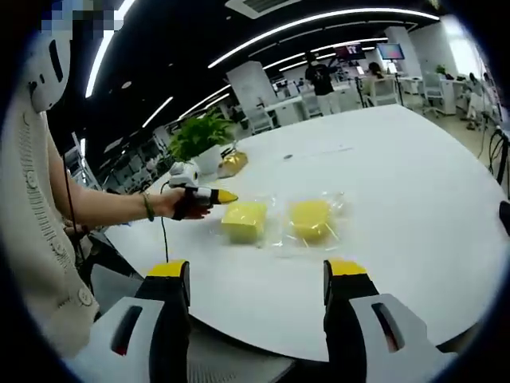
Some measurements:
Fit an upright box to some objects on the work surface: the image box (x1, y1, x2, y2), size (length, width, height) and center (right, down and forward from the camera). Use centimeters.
yellow sponge: [290, 199, 331, 243]; [7.2, 6.2, 4.1]; [10.5, 5.8, 29.4] cm

